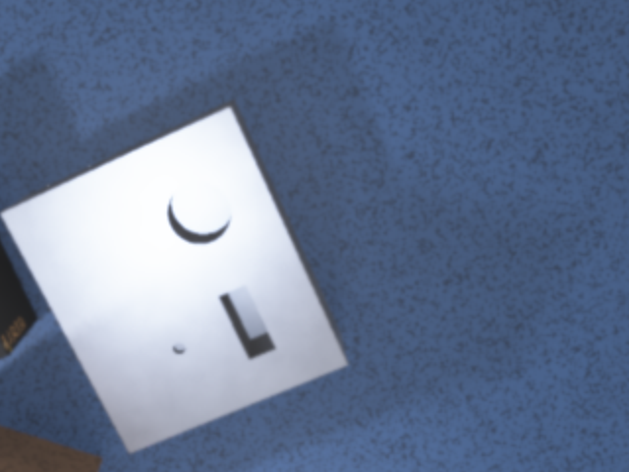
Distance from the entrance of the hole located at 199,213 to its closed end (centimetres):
3
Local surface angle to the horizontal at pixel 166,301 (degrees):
0
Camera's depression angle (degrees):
76
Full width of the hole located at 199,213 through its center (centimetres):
3
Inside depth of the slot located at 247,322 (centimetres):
3
